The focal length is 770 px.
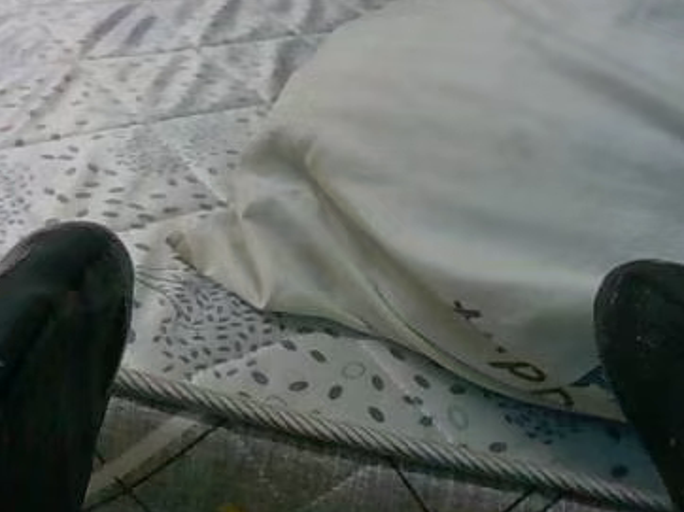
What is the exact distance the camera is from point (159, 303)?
35.5 cm

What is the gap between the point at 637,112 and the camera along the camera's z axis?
0.300 m

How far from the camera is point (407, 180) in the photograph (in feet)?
1.035

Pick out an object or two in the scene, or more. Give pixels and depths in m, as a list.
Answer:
- pillow (603, 155): 0.292 m

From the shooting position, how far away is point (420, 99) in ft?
1.073

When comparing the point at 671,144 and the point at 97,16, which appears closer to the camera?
the point at 671,144

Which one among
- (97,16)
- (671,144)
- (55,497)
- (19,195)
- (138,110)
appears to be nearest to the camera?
(55,497)

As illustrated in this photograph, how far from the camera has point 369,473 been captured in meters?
0.317

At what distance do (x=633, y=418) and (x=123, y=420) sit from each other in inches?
10.11

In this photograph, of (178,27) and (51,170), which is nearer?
(51,170)

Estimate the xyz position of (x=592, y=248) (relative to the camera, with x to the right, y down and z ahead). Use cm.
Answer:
(8.9, -0.3, 27.7)

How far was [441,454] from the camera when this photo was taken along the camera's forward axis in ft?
1.048

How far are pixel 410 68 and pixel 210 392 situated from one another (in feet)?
0.539

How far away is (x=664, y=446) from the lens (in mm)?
89

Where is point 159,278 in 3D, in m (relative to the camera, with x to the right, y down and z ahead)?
(-0.088, 0.011, 0.367)

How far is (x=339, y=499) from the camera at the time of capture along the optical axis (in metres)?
0.319

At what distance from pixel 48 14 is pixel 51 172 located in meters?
0.229

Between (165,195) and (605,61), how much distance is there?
0.237m
